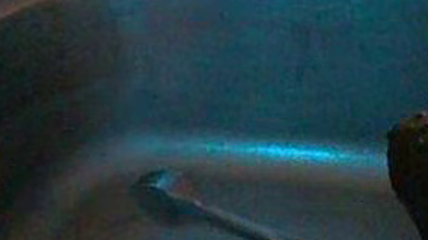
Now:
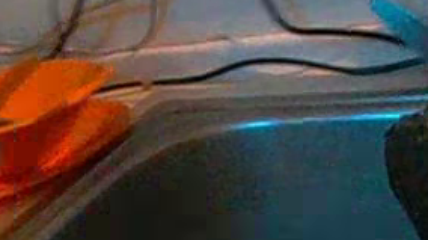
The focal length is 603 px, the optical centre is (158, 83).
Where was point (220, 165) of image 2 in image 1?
[85, 25]
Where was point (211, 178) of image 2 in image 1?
[75, 39]
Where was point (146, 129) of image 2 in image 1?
out of view
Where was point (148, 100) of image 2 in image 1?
out of view
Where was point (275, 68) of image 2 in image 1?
out of view
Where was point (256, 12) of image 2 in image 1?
out of view
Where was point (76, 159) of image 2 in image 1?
out of view
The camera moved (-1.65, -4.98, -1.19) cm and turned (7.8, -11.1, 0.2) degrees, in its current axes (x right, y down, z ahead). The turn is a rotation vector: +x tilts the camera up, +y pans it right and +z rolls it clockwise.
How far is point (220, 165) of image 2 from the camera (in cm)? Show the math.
Same point in image 1: (85, 25)
Lens distortion: small
Without the rotation = (85, 25) rotated by (-7.8, 11.1, -0.2) degrees = (202, 108)
Parallax in y = 108 - 165 = -57 px
Pixels from centre = 108 - 83 = 25 px
Depth = (focal length · move down - pixels from centre · move ahead) / parallax = (603 · (-4.98) - 25 · (-1.19)) / (-57) = (-3002.94 - (-29.75)) / (-57) = -2973.19 / (-57) = 52.2 cm
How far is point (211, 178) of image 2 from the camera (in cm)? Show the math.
Same point in image 1: (75, 39)
Lens distortion: small
Without the rotation = (75, 39) rotated by (-7.8, 11.1, -0.2) degrees = (193, 122)
Parallax in y = 122 - 178 = -56 px
Pixels from centre = 122 - 83 = 39 px
Depth = (focal length · move down - pixels from centre · move ahead) / parallax = (603 · (-4.98) - 39 · (-1.19)) / (-56) = (-3002.94 - (-46.41)) / (-56) = -2956.53 / (-56) = 52.8 cm
